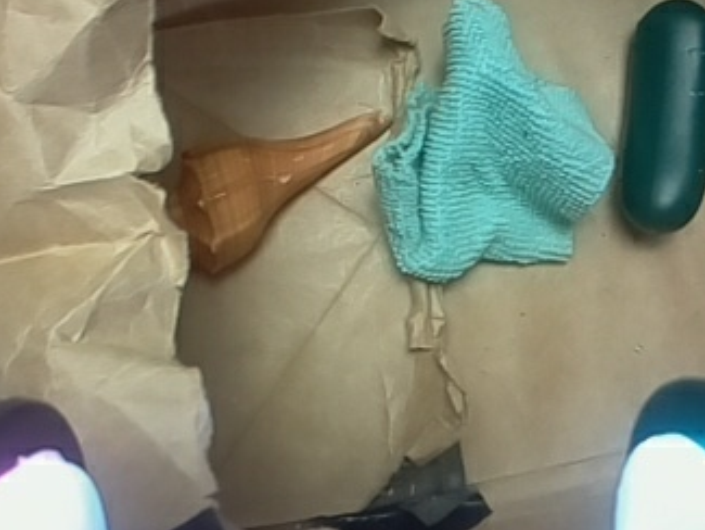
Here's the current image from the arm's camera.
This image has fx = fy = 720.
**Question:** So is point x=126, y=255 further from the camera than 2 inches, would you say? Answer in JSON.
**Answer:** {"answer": true}

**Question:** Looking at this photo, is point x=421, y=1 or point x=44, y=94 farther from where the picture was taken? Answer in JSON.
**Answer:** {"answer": "point x=421, y=1"}

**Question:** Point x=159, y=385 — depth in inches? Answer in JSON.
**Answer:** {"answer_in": 4.1}

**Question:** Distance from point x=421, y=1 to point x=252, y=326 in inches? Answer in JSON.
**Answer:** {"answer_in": 4.4}

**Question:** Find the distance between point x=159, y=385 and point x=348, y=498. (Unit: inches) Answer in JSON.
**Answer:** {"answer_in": 4.8}

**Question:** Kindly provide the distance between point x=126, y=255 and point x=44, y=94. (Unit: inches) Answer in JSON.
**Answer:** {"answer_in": 1.1}

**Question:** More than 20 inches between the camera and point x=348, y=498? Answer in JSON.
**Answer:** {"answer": false}

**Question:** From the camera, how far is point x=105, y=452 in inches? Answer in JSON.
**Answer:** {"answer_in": 4.1}

